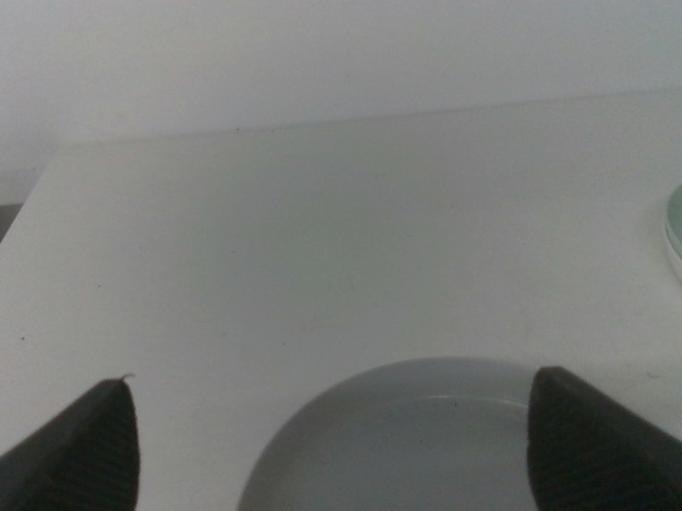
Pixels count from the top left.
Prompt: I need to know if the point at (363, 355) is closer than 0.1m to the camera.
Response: No.

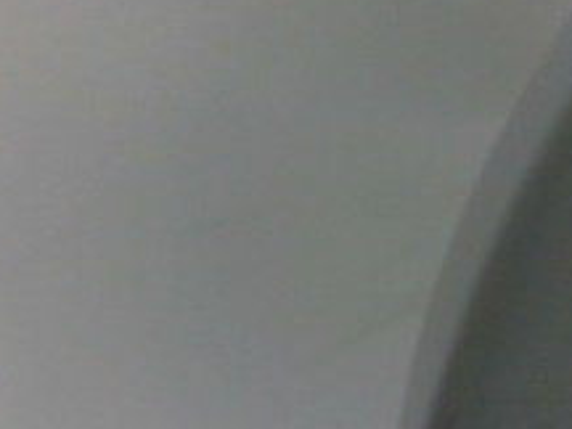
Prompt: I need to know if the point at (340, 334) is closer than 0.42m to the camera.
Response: Yes.

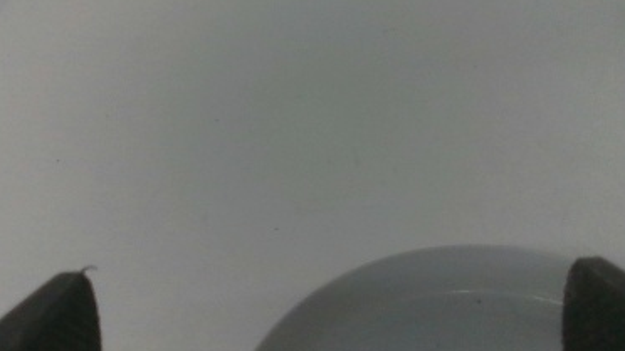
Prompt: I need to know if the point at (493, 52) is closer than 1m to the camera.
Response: Yes.

